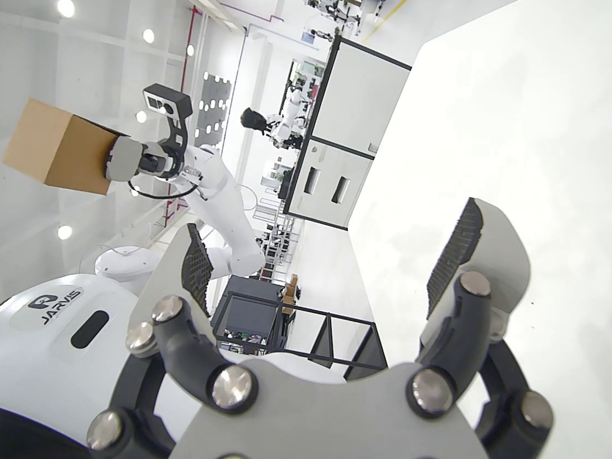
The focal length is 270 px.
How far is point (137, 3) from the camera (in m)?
4.227
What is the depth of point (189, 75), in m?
5.771
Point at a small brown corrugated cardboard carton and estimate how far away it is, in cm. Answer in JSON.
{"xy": [56, 147], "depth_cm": 26.7}
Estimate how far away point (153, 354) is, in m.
0.073
